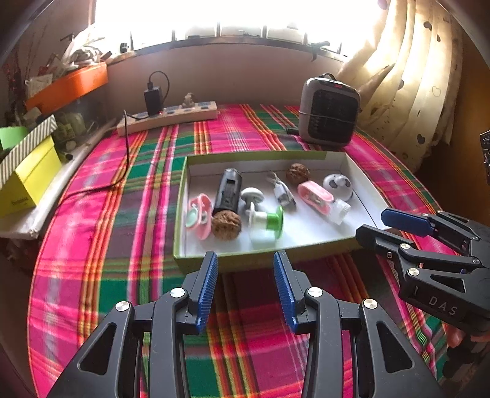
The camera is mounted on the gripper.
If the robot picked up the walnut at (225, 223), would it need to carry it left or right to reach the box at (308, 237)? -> right
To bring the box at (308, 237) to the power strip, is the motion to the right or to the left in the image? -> left
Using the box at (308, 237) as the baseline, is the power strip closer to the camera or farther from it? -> farther
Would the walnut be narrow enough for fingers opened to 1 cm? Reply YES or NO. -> NO
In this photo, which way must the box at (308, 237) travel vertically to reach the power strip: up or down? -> up
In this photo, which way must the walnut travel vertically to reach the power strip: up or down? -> up
